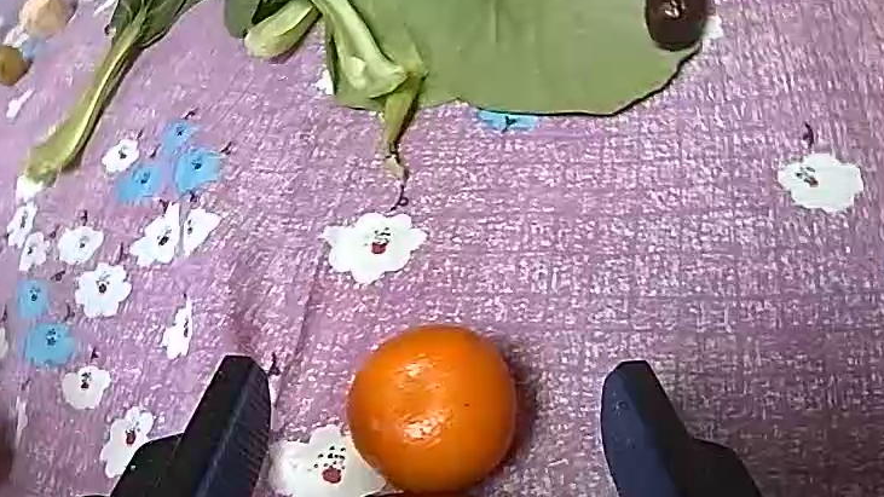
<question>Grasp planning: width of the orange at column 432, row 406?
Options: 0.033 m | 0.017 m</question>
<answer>0.033 m</answer>
